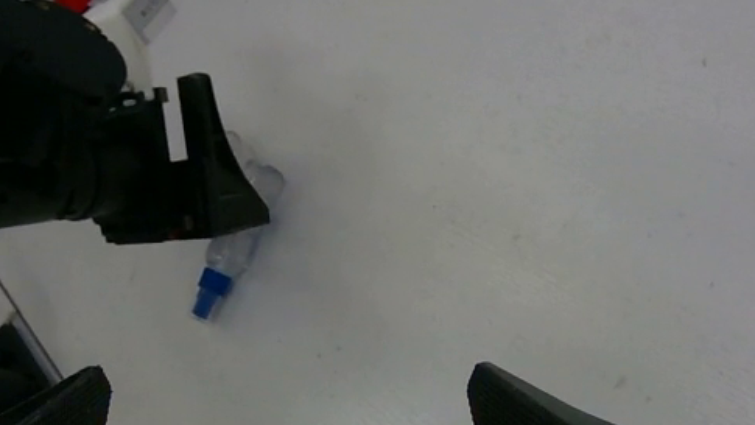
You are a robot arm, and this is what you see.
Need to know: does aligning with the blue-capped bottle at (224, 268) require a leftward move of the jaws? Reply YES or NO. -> YES
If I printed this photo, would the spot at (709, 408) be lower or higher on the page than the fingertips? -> lower
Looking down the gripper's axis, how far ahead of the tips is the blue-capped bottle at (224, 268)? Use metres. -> ~0.231 m
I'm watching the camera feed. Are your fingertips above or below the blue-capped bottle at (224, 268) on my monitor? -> below
